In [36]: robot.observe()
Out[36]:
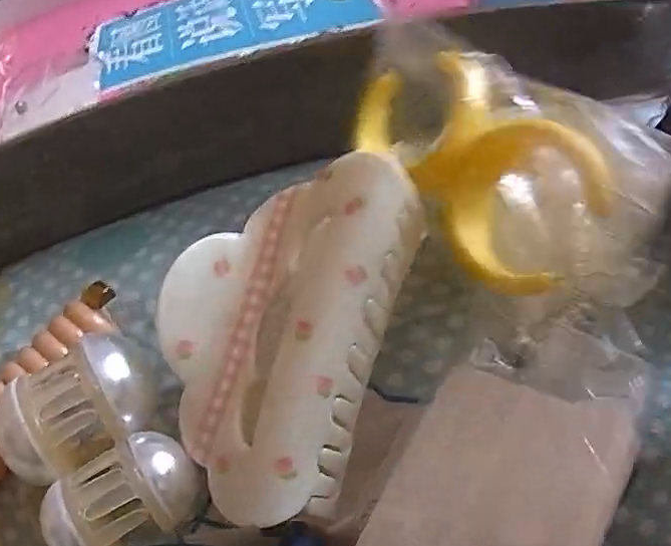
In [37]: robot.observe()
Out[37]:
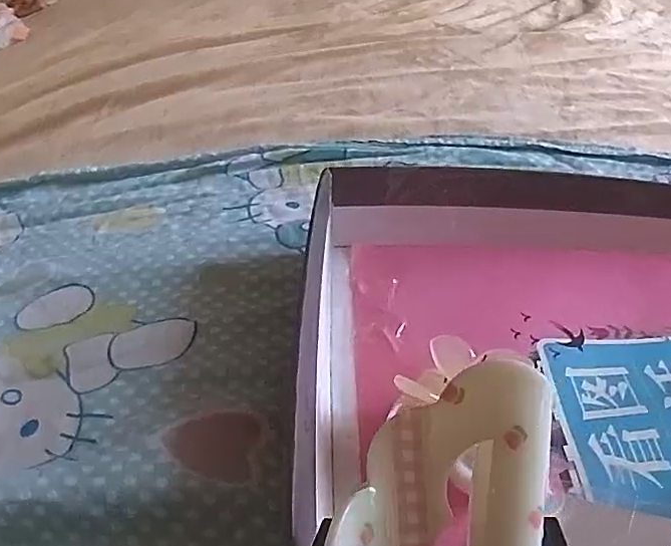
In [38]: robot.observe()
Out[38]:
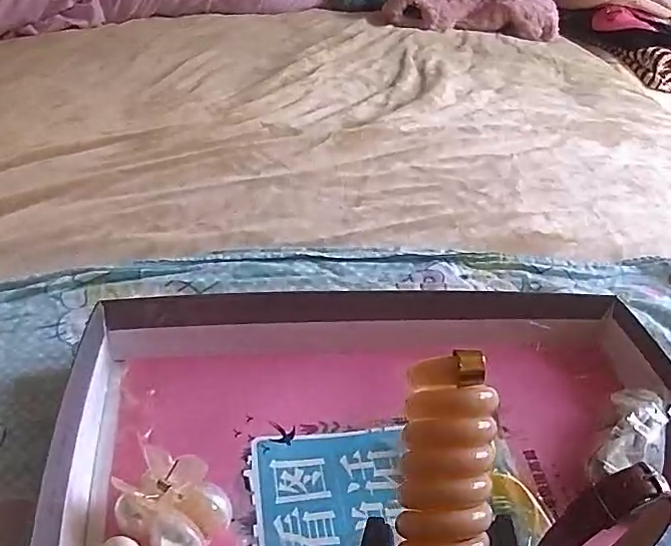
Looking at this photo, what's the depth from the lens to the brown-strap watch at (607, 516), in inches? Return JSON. {"value_in": 6.9}
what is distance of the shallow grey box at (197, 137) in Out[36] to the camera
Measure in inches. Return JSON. {"value_in": 6.4}
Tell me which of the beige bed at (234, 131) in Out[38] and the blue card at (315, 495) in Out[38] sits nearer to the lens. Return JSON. {"value": "blue card"}
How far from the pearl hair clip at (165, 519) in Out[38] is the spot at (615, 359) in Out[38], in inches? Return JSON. {"value_in": 10.7}
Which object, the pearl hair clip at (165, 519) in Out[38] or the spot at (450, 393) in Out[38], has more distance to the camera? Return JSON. {"value": "pearl hair clip at (165, 519) in Out[38]"}
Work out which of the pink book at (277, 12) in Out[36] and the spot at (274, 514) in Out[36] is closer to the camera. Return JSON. {"value": "spot at (274, 514) in Out[36]"}
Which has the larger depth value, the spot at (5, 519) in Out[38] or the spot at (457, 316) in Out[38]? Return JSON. {"value": "spot at (457, 316) in Out[38]"}
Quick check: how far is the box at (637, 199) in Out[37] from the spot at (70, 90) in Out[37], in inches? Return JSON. {"value_in": 17.0}
